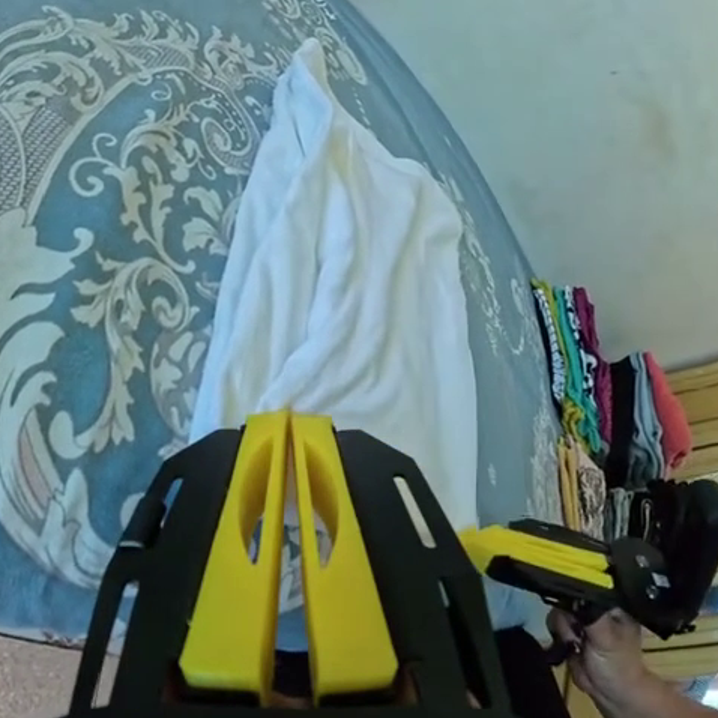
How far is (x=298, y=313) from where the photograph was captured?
0.23 metres

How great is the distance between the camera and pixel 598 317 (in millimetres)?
1389

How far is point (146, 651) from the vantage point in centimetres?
5.1

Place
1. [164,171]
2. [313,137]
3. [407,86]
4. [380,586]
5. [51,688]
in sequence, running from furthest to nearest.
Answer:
[407,86]
[51,688]
[313,137]
[164,171]
[380,586]

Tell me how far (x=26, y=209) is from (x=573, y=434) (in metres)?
1.12

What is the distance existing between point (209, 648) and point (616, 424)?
1425mm

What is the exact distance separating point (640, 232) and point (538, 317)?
450 mm

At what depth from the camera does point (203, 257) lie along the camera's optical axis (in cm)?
20.3

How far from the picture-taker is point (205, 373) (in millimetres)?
177

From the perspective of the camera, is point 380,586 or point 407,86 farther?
point 407,86

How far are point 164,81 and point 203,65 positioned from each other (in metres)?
0.06

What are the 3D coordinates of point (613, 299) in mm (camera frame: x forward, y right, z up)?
(1310, 864, 224)

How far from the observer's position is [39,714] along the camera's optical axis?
332mm

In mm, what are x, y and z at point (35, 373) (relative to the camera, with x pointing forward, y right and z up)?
(114, -107, -1)

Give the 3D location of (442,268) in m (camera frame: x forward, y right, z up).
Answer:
(0.438, 0.088, 0.095)

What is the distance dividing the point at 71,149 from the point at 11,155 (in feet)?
0.10

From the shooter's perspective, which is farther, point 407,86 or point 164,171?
point 407,86

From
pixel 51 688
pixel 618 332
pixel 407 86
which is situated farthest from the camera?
pixel 618 332

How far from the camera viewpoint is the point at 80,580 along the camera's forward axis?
109mm

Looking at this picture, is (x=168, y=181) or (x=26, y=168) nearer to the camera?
(x=26, y=168)

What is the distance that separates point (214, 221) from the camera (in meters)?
0.22

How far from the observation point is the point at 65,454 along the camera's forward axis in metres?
0.11

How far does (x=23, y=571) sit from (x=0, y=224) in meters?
0.13
